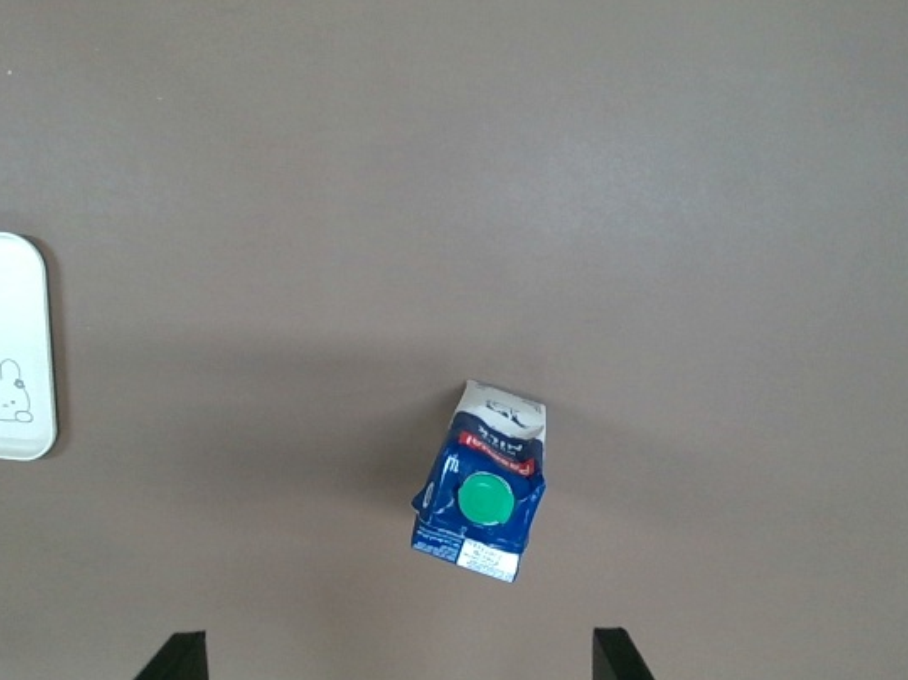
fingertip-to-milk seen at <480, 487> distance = 9.6 inches
